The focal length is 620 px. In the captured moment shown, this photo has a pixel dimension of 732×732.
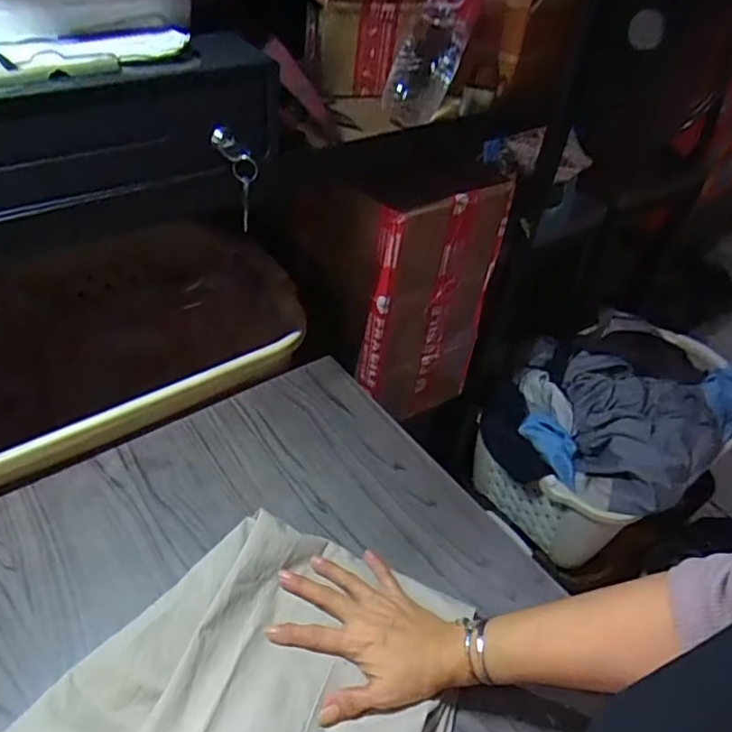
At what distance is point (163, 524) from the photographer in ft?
2.007

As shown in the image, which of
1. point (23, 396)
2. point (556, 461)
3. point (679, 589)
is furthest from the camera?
point (556, 461)

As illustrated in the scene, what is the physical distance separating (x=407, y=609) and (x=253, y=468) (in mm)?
238

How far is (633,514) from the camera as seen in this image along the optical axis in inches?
41.40

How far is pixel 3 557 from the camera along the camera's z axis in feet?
1.835

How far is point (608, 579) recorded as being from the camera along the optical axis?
1265 mm

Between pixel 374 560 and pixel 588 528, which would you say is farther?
pixel 588 528

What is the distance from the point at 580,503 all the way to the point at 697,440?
0.242 m

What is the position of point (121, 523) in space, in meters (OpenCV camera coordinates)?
(-0.249, 0.162, 0.607)

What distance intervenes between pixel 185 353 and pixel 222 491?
29.8 centimetres

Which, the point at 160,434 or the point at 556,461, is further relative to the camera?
the point at 556,461

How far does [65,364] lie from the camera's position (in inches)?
34.04

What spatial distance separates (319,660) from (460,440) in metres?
0.803

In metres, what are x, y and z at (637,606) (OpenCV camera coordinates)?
(0.185, 0.165, 0.416)

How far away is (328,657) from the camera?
51.3 cm

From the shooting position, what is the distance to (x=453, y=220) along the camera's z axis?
32.95 inches

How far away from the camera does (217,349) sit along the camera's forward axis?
869 mm

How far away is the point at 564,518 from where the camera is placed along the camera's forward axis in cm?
115.5

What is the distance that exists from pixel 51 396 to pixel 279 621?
1.634 ft

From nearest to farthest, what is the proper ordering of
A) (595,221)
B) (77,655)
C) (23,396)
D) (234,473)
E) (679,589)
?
(679,589) < (77,655) < (234,473) < (23,396) < (595,221)

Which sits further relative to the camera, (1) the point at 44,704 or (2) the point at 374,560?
(2) the point at 374,560

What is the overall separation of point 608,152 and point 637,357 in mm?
405

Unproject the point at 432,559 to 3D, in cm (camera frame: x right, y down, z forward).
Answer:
(6.8, 19.9, 61.9)
